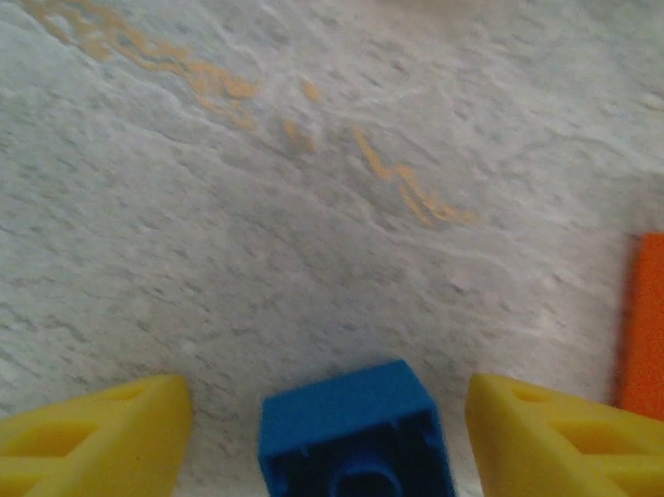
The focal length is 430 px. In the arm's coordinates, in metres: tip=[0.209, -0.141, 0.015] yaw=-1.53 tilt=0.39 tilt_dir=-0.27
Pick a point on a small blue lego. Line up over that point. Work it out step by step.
Small blue lego: at (350, 433)
Going straight down, the gripper lands at: (326, 398)
Gap right in the picture ≈ 0.003 m
Gap up in the picture ≈ 0.001 m
Picture right, in the arm's axes = (cos(yaw), sin(yaw)) = (cos(-1.53), sin(-1.53)) = (0.041, -0.999)
Picture up, in the arm's axes = (-sin(yaw), cos(yaw)) = (0.999, 0.041)
Move = gap right × picture right + gap up × picture up = 0.003 × (0.041, -0.999) + 0.001 × (0.999, 0.041) = (0.001, -0.003) m
Goal = tip + move = (0.209, -0.141) + (0.001, -0.003) = (0.210, -0.144) m
Length of the move = √(0.001² + (-0.003)²) = 0.003 m
Lined up before the move (within 0.02 m)? 0.003 < 0.02, so yes
